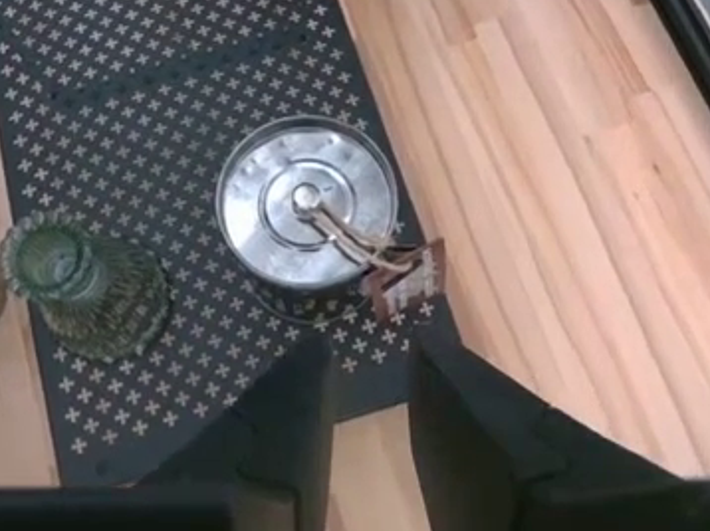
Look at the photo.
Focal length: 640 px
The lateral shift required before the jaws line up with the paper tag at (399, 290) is 2.7 cm to the right.
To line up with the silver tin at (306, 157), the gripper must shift left.
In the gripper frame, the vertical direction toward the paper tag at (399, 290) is down.
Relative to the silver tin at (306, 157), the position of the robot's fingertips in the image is lower.
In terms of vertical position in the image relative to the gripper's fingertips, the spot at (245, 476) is further down.
